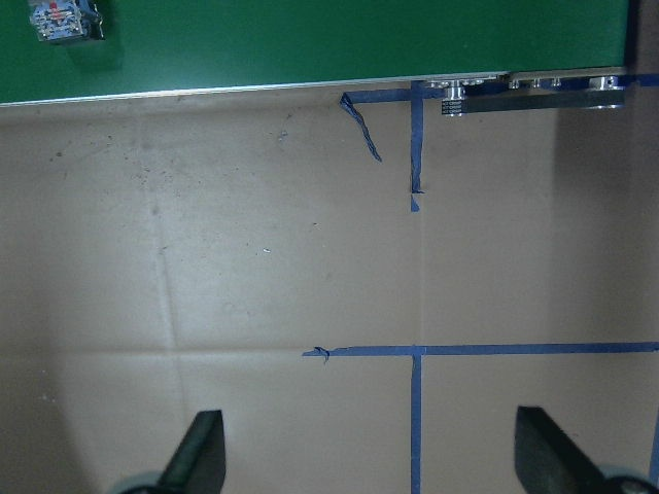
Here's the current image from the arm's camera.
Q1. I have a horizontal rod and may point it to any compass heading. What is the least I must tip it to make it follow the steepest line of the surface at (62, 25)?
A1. 9 degrees.

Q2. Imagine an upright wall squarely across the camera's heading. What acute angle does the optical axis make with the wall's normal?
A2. 75 degrees.

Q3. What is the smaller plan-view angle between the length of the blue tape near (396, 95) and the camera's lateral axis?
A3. 3 degrees.

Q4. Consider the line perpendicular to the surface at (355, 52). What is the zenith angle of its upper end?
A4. 4 degrees.

